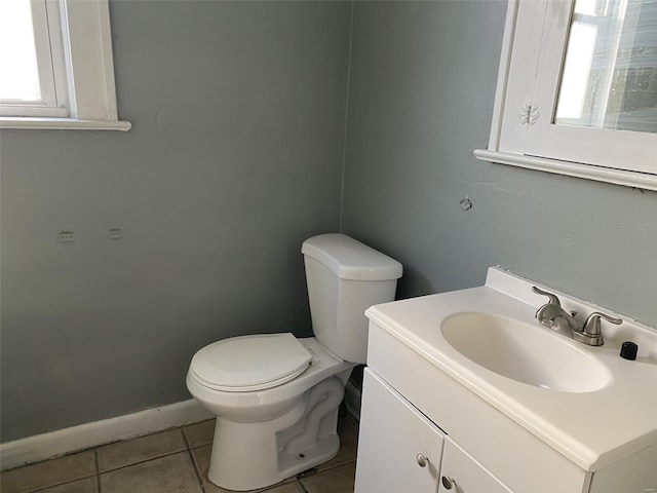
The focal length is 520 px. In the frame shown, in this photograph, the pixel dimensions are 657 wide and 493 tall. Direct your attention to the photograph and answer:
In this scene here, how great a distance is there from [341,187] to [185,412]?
1.11 m

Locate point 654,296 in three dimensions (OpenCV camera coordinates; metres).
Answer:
(0.70, 0.11, 1.12)

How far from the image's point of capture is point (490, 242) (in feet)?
4.94

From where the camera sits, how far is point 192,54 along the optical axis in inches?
69.1

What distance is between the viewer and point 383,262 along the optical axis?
177cm

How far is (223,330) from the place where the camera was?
208 centimetres

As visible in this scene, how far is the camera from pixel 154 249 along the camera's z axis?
1869 mm

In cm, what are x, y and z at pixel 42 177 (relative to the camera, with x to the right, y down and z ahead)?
(-91, -22, 165)

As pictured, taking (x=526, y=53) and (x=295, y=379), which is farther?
(x=295, y=379)

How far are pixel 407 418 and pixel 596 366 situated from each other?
1.40ft

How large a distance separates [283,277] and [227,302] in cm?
25

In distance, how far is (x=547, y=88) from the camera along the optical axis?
50.6 inches

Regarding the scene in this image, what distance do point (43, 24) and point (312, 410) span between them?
156 cm

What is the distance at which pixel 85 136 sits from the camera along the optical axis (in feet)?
5.48

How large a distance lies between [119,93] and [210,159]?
364mm

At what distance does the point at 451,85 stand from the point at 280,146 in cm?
69

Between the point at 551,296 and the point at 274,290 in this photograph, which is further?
the point at 274,290

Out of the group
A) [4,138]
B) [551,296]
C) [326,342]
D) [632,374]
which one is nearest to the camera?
[632,374]

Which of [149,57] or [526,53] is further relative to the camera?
[149,57]

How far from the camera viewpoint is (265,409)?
166 centimetres

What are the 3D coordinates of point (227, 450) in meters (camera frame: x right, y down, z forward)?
(-0.35, 0.70, 1.77)

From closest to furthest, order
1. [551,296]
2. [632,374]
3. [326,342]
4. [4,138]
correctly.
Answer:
1. [632,374]
2. [551,296]
3. [4,138]
4. [326,342]

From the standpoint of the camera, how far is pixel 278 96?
6.34ft
